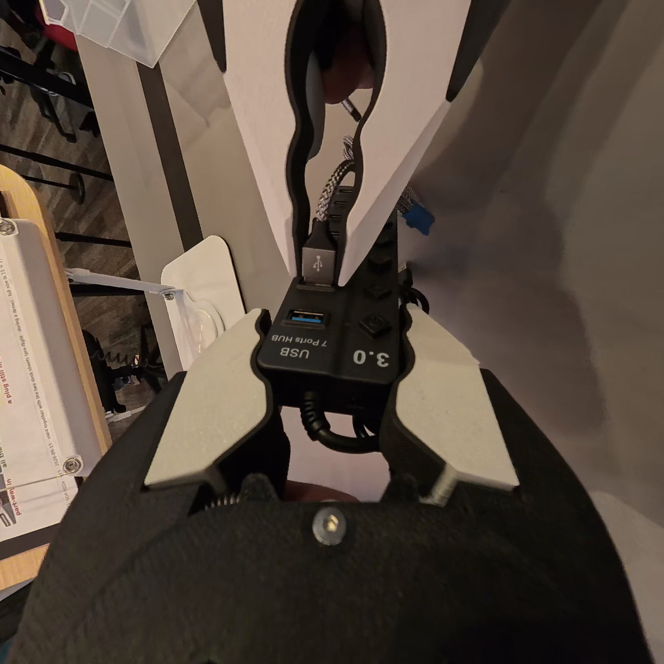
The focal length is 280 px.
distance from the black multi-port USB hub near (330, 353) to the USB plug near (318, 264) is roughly 3.8 centimeters
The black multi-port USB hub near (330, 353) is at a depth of 8.9 centimeters.
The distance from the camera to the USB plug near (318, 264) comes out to 10.8 centimeters.
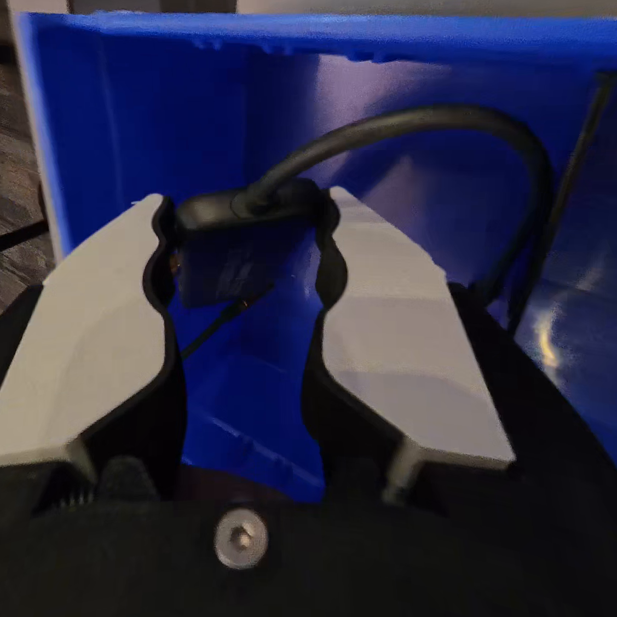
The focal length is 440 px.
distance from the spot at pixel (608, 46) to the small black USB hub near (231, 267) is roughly 9.8 centimeters
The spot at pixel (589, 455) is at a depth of 7.2 centimeters.
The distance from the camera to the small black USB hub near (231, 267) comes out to 13.2 centimeters.
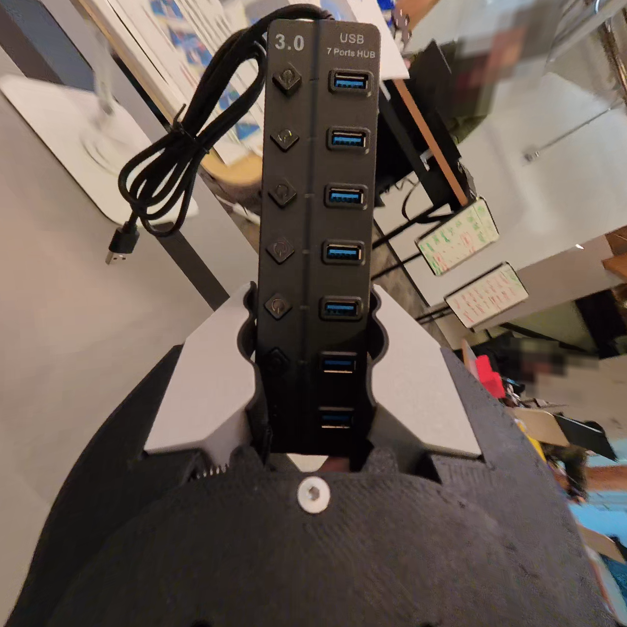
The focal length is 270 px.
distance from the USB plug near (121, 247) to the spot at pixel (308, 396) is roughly 17.0 centimeters
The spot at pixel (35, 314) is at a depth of 27.0 centimeters.
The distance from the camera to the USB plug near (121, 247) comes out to 18.4 centimeters.
